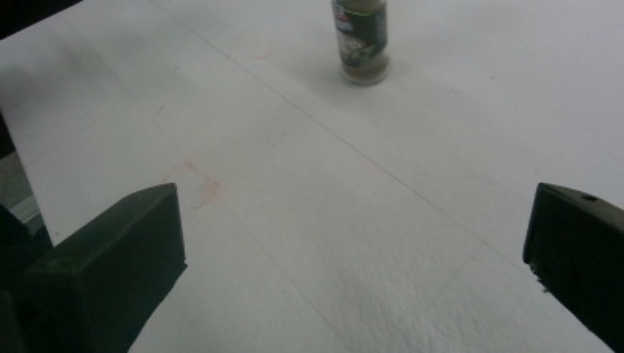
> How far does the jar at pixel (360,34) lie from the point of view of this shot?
238 mm
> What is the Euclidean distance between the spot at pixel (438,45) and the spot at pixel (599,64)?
116 mm
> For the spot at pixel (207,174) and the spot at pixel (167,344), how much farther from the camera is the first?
63 mm
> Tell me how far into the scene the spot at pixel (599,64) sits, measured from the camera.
246 mm
